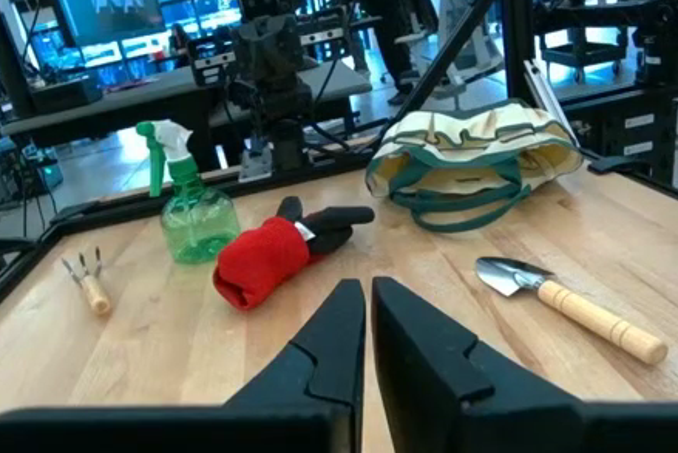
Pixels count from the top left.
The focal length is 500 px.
In the camera picture, the jaws need to travel toward the pale wooden handle near (x=641, y=344) by going down.
The approach-axis offset between the TCP and the pale wooden handle near (x=641, y=344) is 15.6 centimeters.
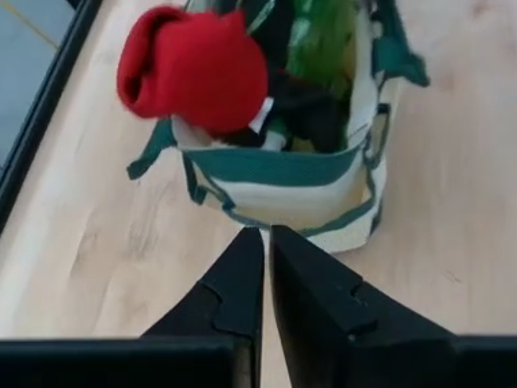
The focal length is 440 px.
The approach-axis offset between the TCP and the bag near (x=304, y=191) is 11.8 centimeters.
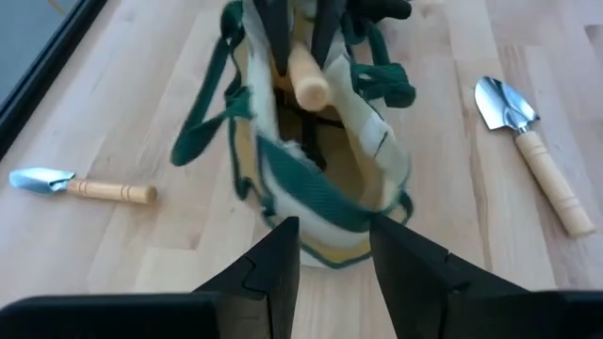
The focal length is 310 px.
The approach-axis offset between the TCP and the blade near (x=40, y=180) is 18.6 centimeters.
